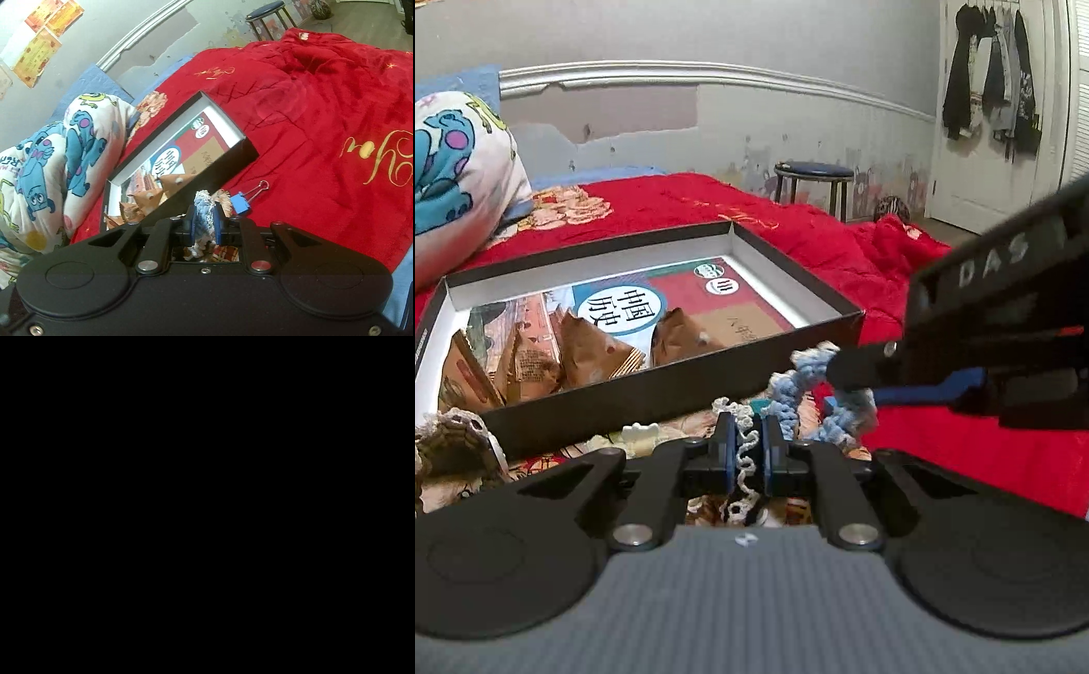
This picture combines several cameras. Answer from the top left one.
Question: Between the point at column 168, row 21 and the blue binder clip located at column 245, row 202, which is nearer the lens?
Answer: blue binder clip located at column 245, row 202

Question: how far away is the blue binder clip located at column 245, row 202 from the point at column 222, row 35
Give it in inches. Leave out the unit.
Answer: 57.5

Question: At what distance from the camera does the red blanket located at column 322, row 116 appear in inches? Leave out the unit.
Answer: 8.1

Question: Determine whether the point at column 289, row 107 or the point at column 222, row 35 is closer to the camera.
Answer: point at column 289, row 107

